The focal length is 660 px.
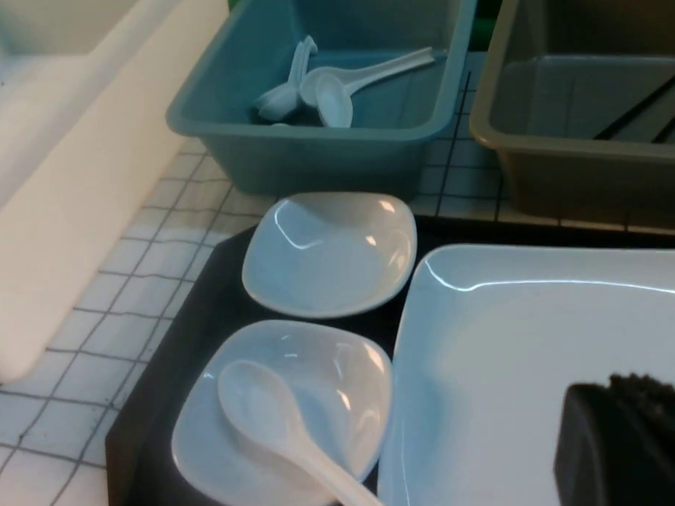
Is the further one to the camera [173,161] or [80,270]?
[173,161]

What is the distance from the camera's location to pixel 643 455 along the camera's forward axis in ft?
0.271

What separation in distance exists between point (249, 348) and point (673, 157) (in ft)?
0.996

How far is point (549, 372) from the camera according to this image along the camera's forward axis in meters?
0.424

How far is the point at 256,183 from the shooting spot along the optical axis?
1.882ft

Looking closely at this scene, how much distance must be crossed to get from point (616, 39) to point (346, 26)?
27.9cm

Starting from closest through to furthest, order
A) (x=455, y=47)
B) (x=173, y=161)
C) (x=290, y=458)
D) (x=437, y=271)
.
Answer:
1. (x=290, y=458)
2. (x=437, y=271)
3. (x=455, y=47)
4. (x=173, y=161)

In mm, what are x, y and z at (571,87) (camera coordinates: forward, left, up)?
(640, -227, 162)

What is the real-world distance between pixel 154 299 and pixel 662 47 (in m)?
0.531

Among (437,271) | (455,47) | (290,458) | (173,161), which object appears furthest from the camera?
(173,161)

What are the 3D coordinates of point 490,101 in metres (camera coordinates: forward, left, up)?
(0.496, -0.115, 0.114)

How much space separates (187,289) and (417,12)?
0.380 m

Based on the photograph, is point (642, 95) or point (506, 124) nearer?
point (506, 124)

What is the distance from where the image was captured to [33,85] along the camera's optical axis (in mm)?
804

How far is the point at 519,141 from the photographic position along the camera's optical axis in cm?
45.5

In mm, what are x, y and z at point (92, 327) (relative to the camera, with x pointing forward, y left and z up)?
(521, 189, -57)

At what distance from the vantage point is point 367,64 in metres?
0.727

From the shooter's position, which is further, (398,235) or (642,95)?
(642,95)

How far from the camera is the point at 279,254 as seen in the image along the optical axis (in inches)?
20.57

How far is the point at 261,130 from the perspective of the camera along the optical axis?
20.21 inches

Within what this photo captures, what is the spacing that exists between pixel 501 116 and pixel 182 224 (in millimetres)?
286

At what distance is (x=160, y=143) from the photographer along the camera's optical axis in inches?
24.11

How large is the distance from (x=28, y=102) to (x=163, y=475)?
53.8 cm
